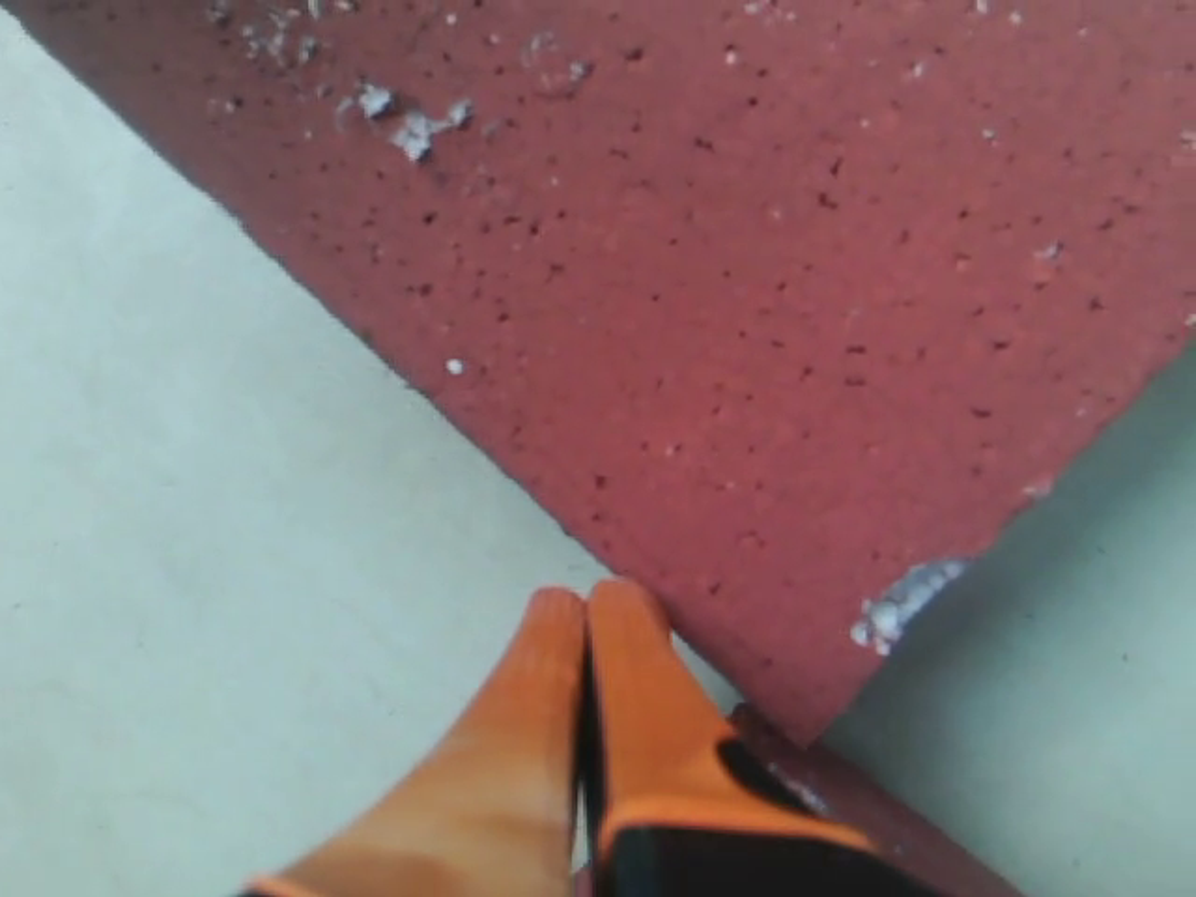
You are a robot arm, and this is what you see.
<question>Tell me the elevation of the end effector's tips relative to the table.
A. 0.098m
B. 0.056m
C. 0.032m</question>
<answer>B.</answer>
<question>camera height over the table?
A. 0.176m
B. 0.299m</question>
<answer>A.</answer>
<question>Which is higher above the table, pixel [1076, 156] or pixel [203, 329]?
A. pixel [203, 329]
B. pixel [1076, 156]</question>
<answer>B.</answer>
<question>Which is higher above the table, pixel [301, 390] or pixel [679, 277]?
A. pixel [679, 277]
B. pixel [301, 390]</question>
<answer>A.</answer>
